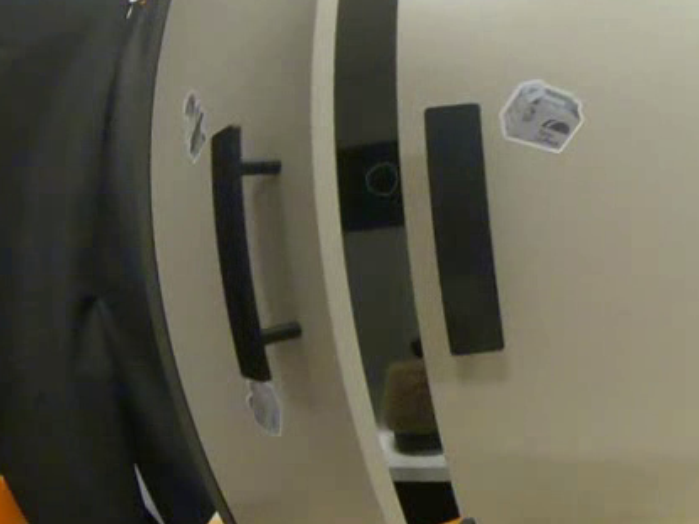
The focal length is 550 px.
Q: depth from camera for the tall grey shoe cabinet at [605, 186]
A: Depth: 26.9 cm.
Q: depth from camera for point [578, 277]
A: Depth: 27.4 cm.
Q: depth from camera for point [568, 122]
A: Depth: 27.2 cm.
